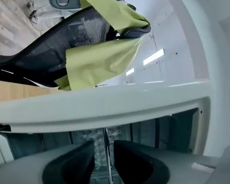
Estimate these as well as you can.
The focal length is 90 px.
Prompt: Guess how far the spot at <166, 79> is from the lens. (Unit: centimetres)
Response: Somewhere near 299.2 centimetres.

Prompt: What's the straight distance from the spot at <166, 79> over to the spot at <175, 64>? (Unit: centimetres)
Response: I'd say 62.6 centimetres.

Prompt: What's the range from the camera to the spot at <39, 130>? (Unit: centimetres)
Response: 5.3 centimetres or so.

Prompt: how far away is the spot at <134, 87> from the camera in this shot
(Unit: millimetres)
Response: Looks like 62 millimetres.

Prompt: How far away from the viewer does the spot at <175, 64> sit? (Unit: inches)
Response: Maybe 98.4 inches.

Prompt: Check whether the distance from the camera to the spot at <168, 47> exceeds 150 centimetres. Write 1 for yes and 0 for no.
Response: 1

